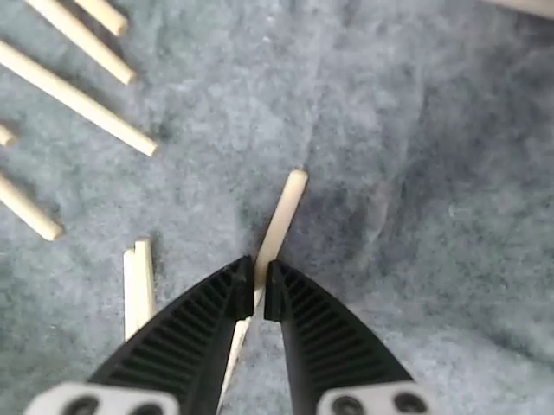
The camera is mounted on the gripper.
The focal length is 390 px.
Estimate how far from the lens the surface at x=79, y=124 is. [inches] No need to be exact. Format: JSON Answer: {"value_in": 5}
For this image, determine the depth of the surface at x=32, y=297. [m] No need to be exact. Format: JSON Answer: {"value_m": 0.14}
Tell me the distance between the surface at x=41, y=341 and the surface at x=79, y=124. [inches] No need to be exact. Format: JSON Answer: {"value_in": 3}
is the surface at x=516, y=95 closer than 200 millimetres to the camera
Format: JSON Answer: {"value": true}
